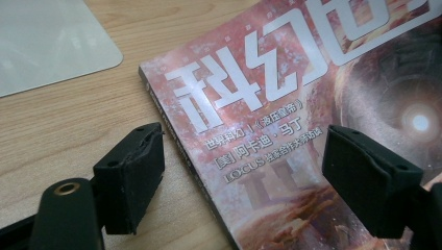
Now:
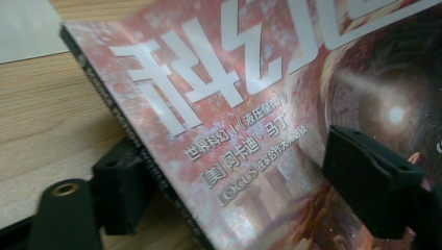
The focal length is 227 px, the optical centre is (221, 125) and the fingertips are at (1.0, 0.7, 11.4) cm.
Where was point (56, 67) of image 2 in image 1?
[104, 81]
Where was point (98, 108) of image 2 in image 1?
[138, 119]
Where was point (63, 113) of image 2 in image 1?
[108, 123]
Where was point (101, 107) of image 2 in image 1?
[141, 118]
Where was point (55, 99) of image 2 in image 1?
[103, 111]
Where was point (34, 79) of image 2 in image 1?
[86, 94]
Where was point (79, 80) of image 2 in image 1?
[123, 93]
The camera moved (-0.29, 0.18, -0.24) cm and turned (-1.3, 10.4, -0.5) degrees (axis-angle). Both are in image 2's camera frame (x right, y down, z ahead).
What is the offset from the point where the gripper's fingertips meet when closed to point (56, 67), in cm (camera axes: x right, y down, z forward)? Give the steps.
Match in image 1: (104, 81)
Lens distortion: small, but the parallax is too slight for a reliable depth
Depth ≈ 11.2 cm
Right of the camera = (x − centre x) × depth / focal length = (56 − 221) × 11.2 / 227 = -8.1 cm
Down from the camera = (y − centre y) × depth / focal length = (67 − 125) × 11.2 / 227 = -2.9 cm
From the fingertips = (right, down, depth) − fingertips = (-8.1, -2.9, 11.2) − (1.0, 0.7, 11.4) = (-9.1, -3.6, -0.2) cm
Between the fingers? no
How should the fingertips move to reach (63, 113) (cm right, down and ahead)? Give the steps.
Match in image 1: (108, 123)
Lens distortion: small, but the parallax is too slight for a reliable depth
Depth ≈ 10.0 cm
Right of the camera = (x − centre x) × depth / focal length = (63 − 221) × 10.0 / 227 = -7.0 cm
Down from the camera = (y − centre y) × depth / focal length = (113 − 125) × 10.0 / 227 = -0.5 cm
From the fingertips = (right, down, depth) − fingertips = (-7.0, -0.5, 10.0) − (1.0, 0.7, 11.4) = (-8.0, -1.2, -1.4) cm
Between the fingers? no
